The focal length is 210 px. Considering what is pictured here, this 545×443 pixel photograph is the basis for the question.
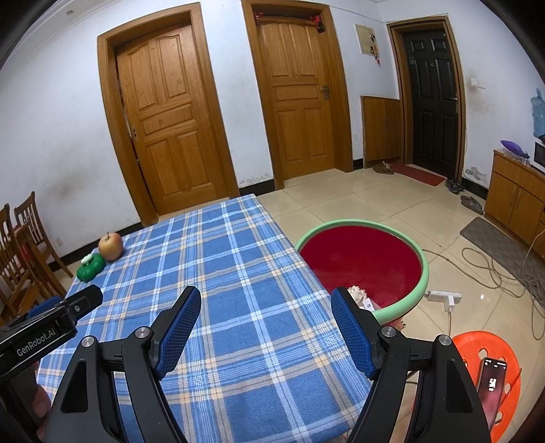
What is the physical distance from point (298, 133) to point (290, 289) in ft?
6.991

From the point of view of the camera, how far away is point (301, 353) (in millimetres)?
196

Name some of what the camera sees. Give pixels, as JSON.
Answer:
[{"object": "small white box", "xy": [367, 304]}]

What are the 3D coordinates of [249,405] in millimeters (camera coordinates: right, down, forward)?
(-18, 166, 153)

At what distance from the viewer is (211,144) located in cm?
182.7

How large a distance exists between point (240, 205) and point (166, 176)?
170.8 cm

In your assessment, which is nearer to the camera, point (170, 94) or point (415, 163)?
point (170, 94)

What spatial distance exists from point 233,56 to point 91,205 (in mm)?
1849

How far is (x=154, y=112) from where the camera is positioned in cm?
153.1

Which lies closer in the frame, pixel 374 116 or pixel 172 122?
pixel 172 122

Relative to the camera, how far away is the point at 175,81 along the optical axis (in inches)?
56.16

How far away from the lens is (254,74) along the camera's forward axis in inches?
56.83

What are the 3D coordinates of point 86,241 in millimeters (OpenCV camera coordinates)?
(-1864, 81, 1566)

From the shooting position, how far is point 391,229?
1.213 ft

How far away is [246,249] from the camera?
1.229ft

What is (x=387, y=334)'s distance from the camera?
2.70 inches

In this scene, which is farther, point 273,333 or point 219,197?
point 219,197

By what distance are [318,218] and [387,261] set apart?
3.679 feet
